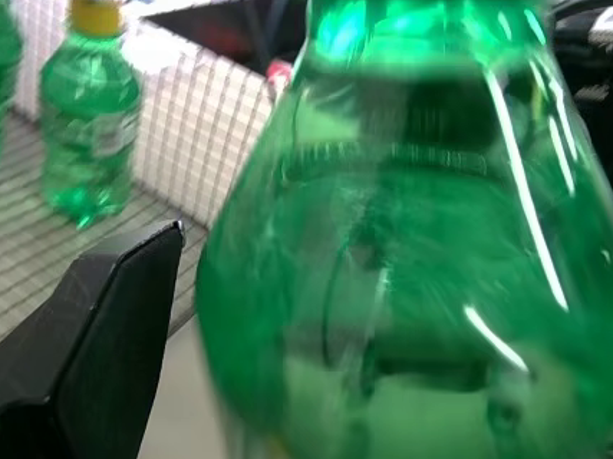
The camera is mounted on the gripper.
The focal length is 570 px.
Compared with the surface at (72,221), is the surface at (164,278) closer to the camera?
Yes

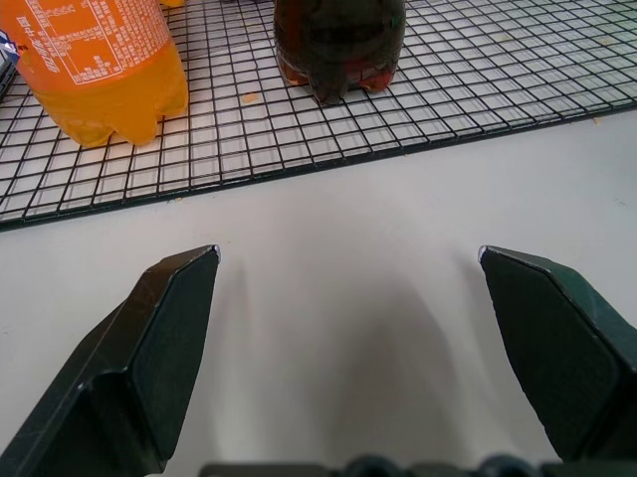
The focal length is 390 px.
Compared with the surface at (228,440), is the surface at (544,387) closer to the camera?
Yes

